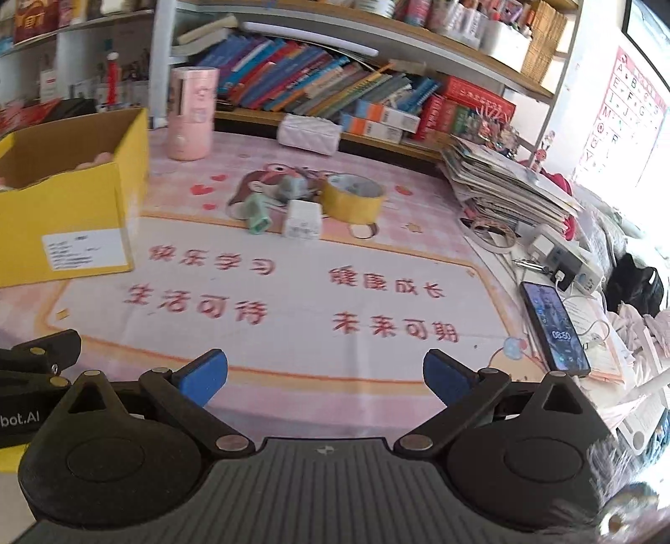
Measured in 3D, the distance from point (x=357, y=64) to point (x=329, y=156) is 10.3 inches.
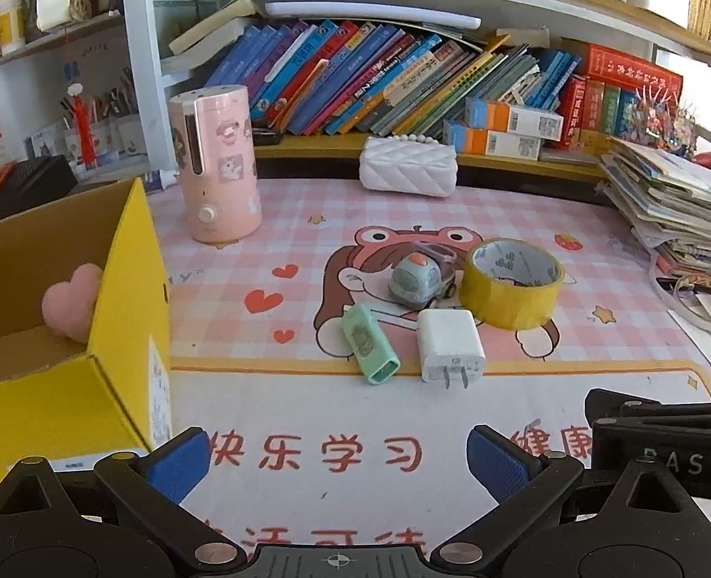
Measured in 3D, the distance from point (x=622, y=343) to point (x=330, y=200) is 14.7 inches.
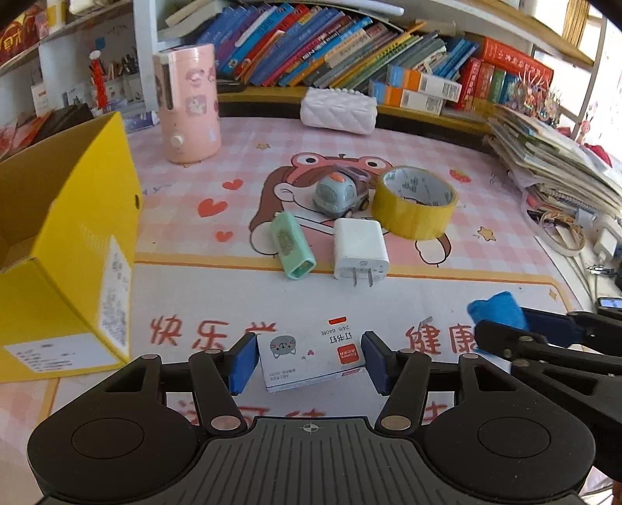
Measured in 3D, the distance from point (x=463, y=190) to point (x=260, y=87) is 17.1 inches.
